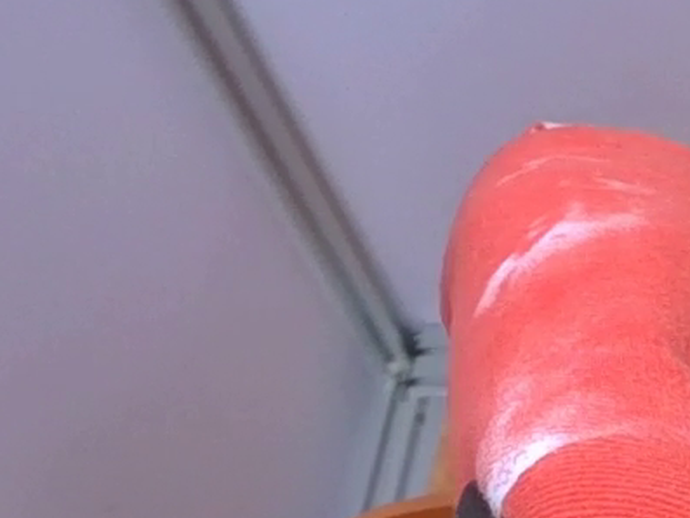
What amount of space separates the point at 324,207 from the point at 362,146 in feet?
0.182

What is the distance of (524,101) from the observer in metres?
0.733

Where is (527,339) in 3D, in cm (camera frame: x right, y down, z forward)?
(2.3, 1.0, 13.9)

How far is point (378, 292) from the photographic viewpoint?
88.4 cm

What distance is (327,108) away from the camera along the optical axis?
0.781 meters

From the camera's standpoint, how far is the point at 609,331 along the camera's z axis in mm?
134

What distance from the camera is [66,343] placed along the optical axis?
0.599 m

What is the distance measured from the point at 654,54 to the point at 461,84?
0.415 feet

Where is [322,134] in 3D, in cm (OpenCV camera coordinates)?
(-1.1, -8.4, 80.1)

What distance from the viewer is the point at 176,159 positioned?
702 millimetres

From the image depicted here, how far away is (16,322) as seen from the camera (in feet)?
1.871

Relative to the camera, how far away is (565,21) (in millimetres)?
680

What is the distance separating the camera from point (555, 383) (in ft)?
0.412

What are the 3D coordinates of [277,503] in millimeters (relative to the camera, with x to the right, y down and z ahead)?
(-42, 163, 760)
